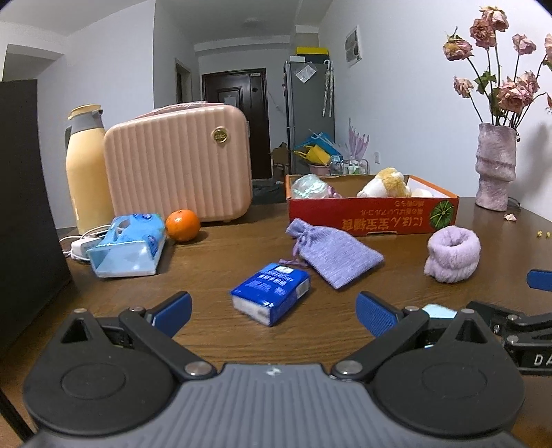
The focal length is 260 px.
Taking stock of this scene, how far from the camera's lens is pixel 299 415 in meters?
0.043

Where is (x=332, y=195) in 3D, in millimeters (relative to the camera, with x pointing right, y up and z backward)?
(112, 69, -493)

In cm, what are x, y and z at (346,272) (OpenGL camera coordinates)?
(8.7, -5.0, -30.0)

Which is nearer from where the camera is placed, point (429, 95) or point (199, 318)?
point (199, 318)

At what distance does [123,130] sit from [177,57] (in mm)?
3403

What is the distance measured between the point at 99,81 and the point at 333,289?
3.208 metres

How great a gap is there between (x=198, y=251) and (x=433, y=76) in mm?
1357

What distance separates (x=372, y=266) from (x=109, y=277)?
0.381 metres

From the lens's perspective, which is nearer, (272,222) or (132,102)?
(272,222)

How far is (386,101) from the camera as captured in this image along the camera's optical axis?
1524 mm

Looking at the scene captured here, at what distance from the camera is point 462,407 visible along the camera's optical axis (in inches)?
1.39

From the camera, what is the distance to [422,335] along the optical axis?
82 mm

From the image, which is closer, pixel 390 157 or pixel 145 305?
pixel 145 305

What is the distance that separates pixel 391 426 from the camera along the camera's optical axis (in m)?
0.037

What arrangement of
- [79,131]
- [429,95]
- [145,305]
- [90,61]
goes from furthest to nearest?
[90,61], [429,95], [79,131], [145,305]

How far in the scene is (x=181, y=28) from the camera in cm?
274.2

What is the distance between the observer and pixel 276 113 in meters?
4.454

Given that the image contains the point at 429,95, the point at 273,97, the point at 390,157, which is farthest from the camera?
the point at 273,97

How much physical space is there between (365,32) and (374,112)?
0.725m

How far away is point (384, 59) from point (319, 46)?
214.5 cm

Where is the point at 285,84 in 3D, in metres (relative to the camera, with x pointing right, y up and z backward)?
(0.134, 1.770, -2.772)

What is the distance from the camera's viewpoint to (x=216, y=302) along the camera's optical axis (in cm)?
28.5

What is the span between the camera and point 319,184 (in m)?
0.422
